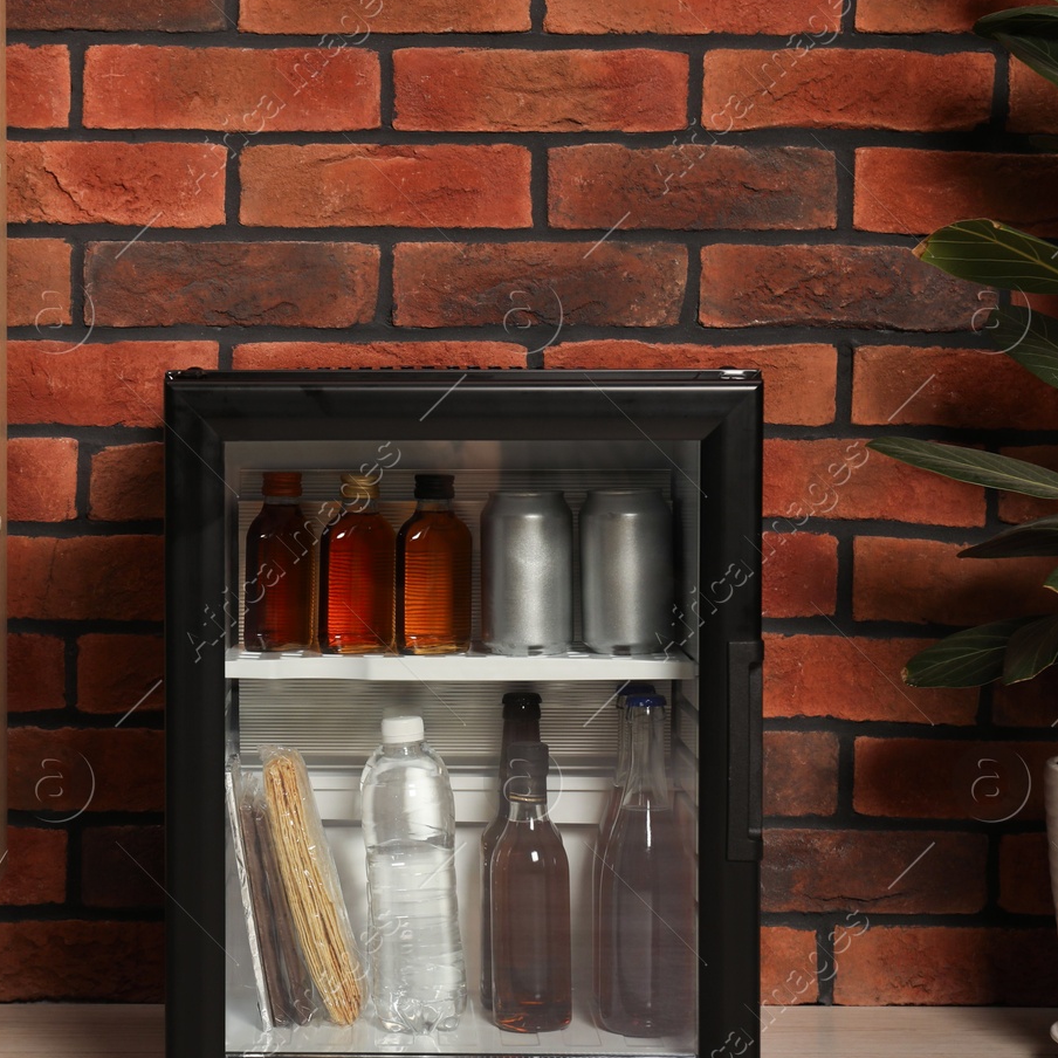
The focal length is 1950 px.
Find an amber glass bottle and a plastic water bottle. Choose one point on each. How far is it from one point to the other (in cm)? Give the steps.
Amber glass bottle: at (529, 905), depth ≈ 139.8 cm
Plastic water bottle: at (413, 880), depth ≈ 139.9 cm
Gap across the image ≈ 8.5 cm
Depth gap = 139.9 - 139.8 = 0.1 cm
Total distance = √(gap across the image² + depth gap²) = √(8.5² + 0.1²) = 8.5 cm
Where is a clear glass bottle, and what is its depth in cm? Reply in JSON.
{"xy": [647, 895], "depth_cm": 136.4}
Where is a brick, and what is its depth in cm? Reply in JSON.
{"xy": [232, 90], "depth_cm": 156.7}
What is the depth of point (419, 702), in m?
1.384
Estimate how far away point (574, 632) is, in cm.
137.0
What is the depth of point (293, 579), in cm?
138.7
